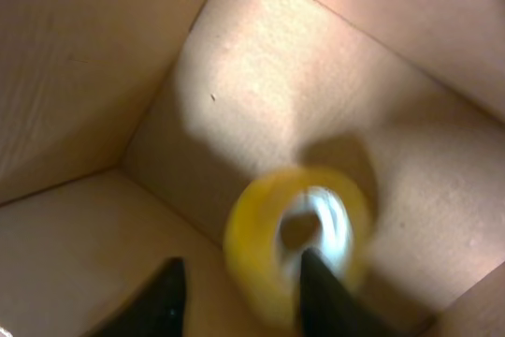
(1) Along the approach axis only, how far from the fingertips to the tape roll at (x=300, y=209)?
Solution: approximately 0.051m
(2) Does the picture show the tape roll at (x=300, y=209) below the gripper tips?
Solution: no
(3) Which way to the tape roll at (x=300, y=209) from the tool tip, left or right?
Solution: right
